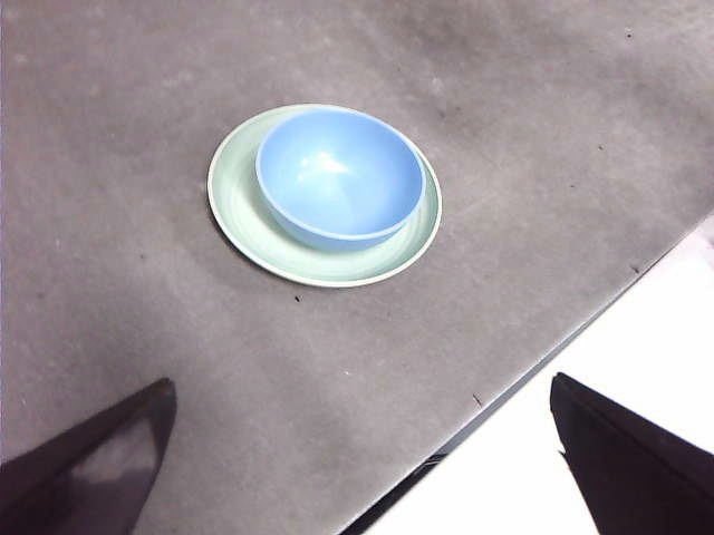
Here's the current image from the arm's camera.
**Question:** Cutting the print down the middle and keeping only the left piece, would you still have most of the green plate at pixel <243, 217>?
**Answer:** Yes

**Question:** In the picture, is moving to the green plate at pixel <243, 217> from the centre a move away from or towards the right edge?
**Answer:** Away from

